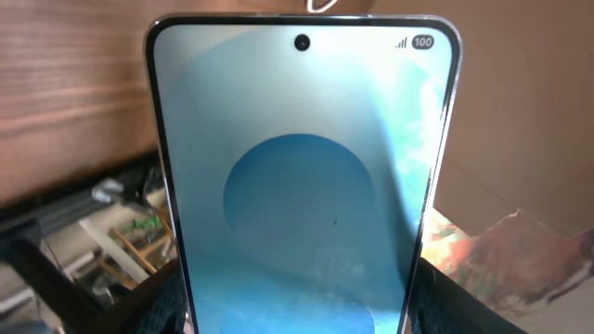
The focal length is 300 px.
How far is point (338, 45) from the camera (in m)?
0.067
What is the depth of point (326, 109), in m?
0.072
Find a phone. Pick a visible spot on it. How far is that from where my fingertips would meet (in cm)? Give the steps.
Where the fingertips would meet: pixel (294, 274), depth ≈ 9.5 cm
Phone: pixel (302, 100), depth ≈ 7.2 cm
Ahead = object depth - fingertip depth = 7.2 - 9.5 = -2.3 cm
Right of the fingertips ≈ 0.2 cm
Down from the fingertips ≈ -5.0 cm
Straight-line distance = sqrt(ahead^2 + right^2 + down^2) = sqrt((-2.3)^2 + 0.2^2 + (-5.0)^2) = 5.5 cm
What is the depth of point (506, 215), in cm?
82.5
